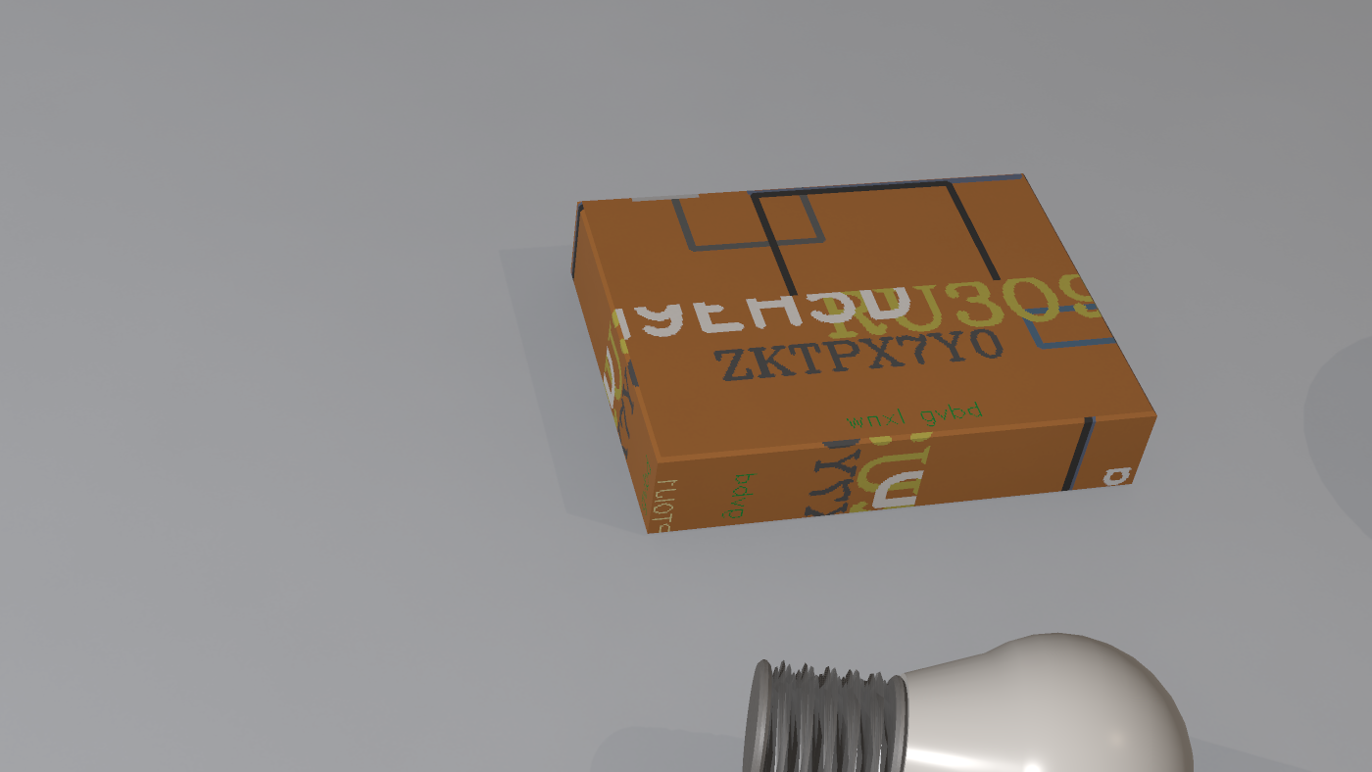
How far into the scene is the box @ (850, 351), counting from the camera? Reply in plain English. 17.4 inches or so.
How far into the scene is the spot at (781, 168), counting from the camera? Reply in plain English. 20.6 inches or so.
How far into the scene is the spot at (1196, 743), counting from the camera? Reply in plain English. 15.9 inches or so.
